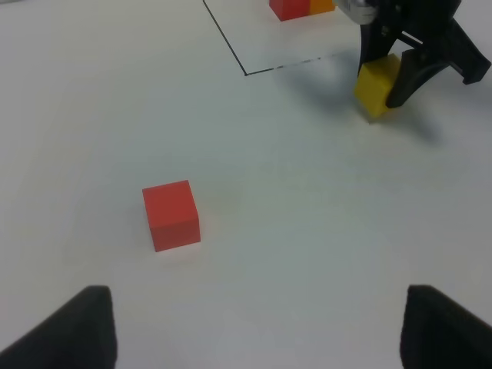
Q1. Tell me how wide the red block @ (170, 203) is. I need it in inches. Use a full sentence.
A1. The estimated width of the red block @ (170, 203) is 1.5 inches.

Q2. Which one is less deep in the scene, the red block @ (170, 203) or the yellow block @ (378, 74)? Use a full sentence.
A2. Between the red block @ (170, 203) and the yellow block @ (378, 74), the one closer to the camera is the red block.

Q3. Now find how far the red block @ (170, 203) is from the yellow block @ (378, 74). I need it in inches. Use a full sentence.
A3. The yellow block @ (378, 74) and the red block @ (170, 203) are 9.5 inches apart.

